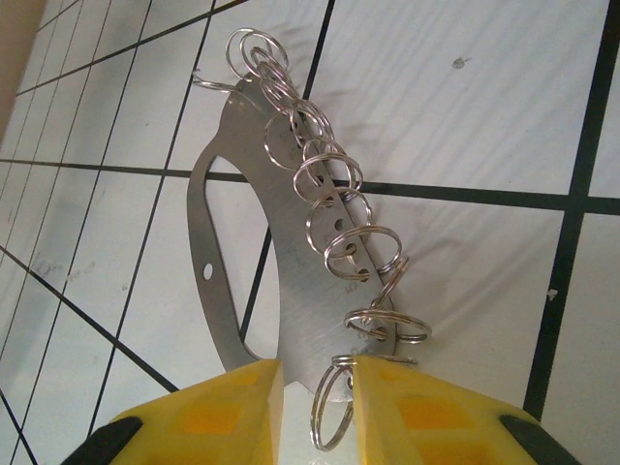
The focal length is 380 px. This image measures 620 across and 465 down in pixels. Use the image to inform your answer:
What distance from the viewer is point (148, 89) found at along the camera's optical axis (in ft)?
0.856

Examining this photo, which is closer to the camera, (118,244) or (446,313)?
(446,313)

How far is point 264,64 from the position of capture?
0.172 meters

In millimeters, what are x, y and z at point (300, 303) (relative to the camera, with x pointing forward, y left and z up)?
(135, 3, -24)

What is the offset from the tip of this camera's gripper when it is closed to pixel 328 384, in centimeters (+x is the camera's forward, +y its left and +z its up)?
(2.6, -0.4, -1.2)

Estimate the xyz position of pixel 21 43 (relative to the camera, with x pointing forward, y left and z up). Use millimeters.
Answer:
(583, 443, 297)

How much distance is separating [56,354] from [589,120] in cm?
31.7

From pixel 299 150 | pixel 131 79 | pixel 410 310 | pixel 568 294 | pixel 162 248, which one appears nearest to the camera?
pixel 568 294

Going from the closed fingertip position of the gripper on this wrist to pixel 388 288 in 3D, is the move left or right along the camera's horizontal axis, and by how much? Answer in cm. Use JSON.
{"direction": "right", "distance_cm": 2.2}

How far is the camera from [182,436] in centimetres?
5.9

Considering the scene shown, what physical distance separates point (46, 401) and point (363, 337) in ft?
0.831

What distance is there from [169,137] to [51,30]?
0.430m

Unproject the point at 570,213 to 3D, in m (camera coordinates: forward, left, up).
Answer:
(0.090, -0.062, 0.005)

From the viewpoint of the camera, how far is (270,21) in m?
0.186

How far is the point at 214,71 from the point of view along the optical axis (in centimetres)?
21.0

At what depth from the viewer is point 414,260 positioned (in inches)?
4.42

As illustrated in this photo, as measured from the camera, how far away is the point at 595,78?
0.093 metres

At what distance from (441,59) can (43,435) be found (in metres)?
0.312

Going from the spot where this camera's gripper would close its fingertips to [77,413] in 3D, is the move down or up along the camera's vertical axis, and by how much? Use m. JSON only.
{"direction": "down", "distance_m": 0.071}

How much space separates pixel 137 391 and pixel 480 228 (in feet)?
0.580

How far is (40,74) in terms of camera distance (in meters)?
0.489

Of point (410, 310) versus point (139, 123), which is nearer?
point (410, 310)

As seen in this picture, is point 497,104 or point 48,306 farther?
point 48,306

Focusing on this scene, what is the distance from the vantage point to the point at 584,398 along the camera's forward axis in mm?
80

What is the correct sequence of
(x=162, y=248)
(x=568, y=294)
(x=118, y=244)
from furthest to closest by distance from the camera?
(x=118, y=244)
(x=162, y=248)
(x=568, y=294)

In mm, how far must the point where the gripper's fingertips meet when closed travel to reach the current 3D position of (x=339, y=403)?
30

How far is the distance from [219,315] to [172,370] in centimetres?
3.9
